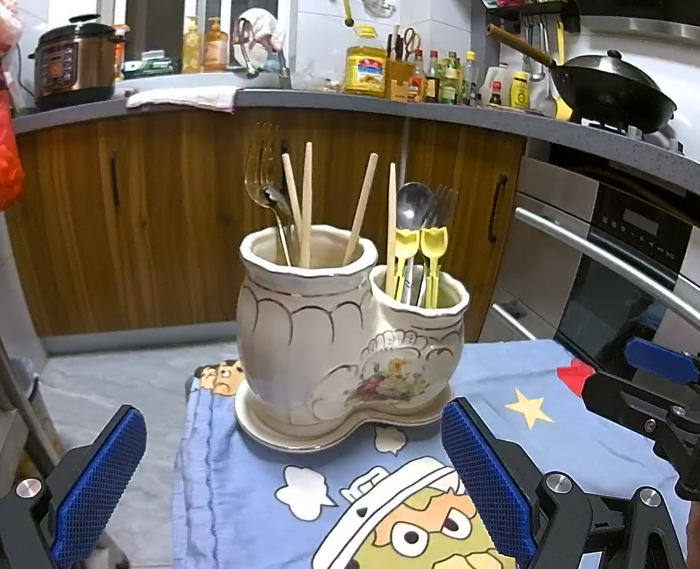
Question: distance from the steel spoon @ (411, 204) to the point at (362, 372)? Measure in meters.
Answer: 0.149 meters.

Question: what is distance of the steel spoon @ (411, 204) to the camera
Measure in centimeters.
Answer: 31.2 centimeters.

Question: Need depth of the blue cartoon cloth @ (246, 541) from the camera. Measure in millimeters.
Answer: 189 millimeters.

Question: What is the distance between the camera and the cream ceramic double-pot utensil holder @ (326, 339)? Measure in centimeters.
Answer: 21.4 centimeters.

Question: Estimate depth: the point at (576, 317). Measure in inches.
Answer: 24.0 inches.

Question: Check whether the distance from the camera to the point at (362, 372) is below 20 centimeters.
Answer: No.

